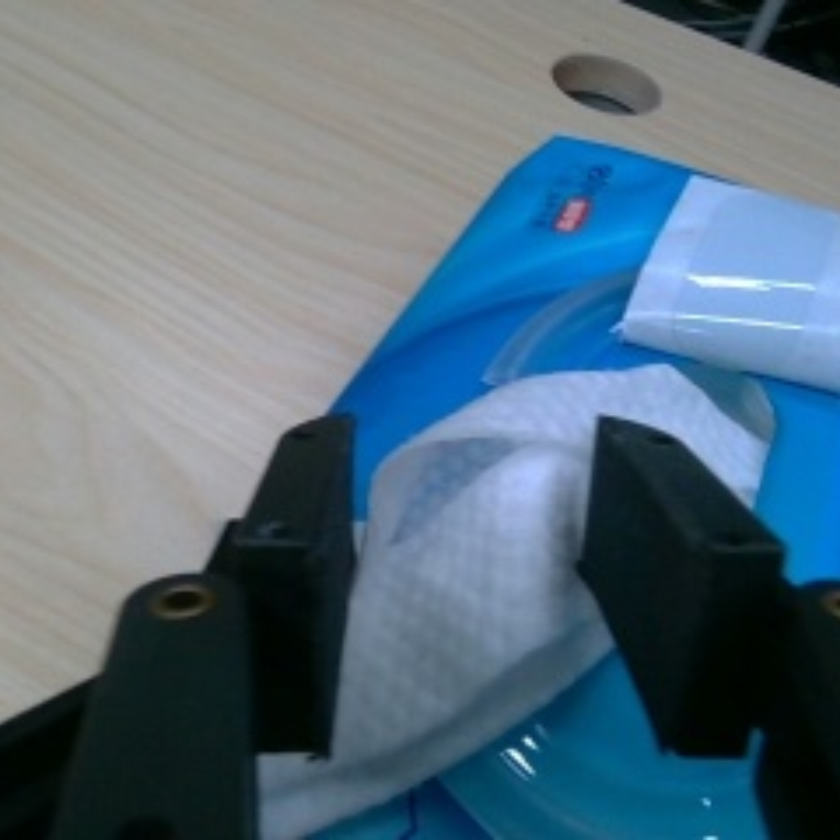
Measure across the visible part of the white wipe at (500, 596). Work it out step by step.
Physical span: about 3.5 cm
Endpoints: (391, 456), (567, 683)
Span in pixels = sqrt((567 - 391)^2 + (683 - 456)^2) = 287 px
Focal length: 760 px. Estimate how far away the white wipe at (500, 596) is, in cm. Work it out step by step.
Distance = focal length * physical span / span in pixels = 760 * 3.5 / 287 = 9.3 cm
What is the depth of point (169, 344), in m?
0.215
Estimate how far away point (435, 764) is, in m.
0.090
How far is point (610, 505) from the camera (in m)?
0.087
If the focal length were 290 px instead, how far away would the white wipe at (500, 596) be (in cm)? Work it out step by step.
Distance = focal length * physical span / span in pixels = 290 * 3.5 / 287 = 3.5 cm
